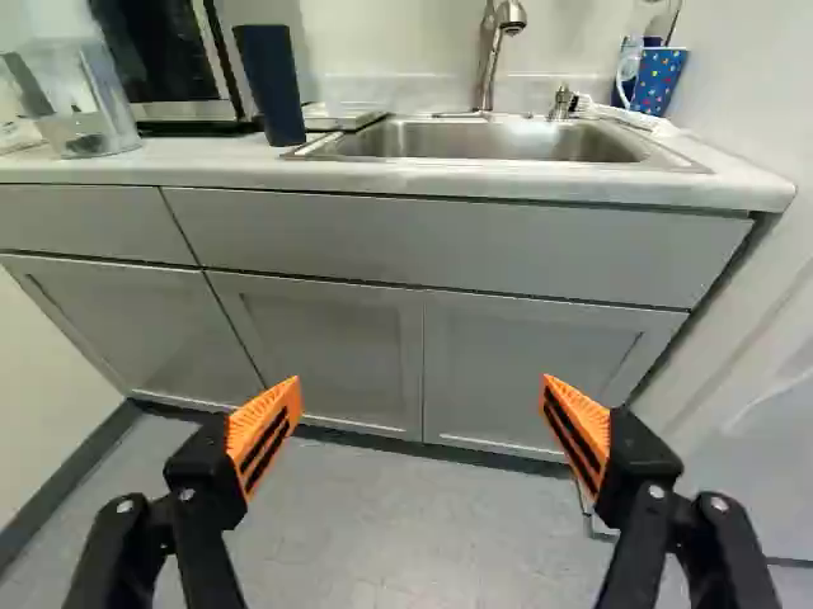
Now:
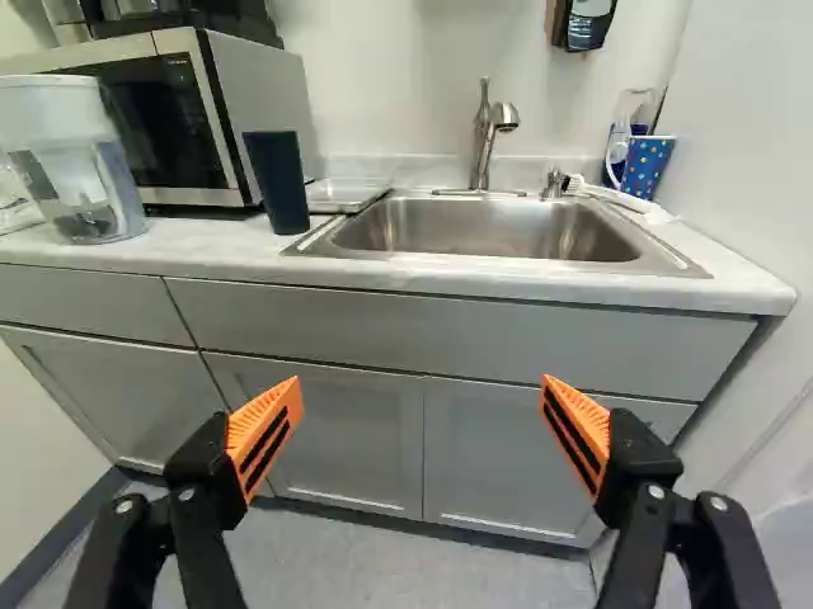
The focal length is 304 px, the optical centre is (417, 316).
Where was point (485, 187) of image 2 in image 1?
[489, 107]
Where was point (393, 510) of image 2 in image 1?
[394, 432]
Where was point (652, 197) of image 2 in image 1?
[662, 113]
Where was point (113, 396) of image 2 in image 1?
[121, 324]
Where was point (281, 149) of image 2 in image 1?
[273, 45]
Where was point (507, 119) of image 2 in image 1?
[514, 18]
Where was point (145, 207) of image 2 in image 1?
[138, 126]
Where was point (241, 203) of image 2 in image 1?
[235, 118]
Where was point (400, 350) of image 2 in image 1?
[402, 263]
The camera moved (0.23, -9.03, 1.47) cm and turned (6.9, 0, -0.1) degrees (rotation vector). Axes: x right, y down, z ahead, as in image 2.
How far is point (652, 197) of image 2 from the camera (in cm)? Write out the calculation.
Same point in image 1: (662, 113)
Lens distortion: small
Corrected for the turn = (662, 113) rotated by (-6.9, 0, 0.1) degrees = (646, 163)
Shift in y = 163 - 197 = -34 px
Pixels from centre = 163 - 316 = -153 px
Depth = (focal length * move down - pixels from centre * move ahead) / shift = (304 * (-9.03) - (-153) * 1.47) / (-34) = (-2745.12 - (-224.91)) / (-34) = -2520.21 / (-34) = 74.1 cm
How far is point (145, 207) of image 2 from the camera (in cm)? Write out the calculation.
Same point in image 1: (138, 126)
Lens distortion: too large to triangulate
Depth ~ 71.2 cm
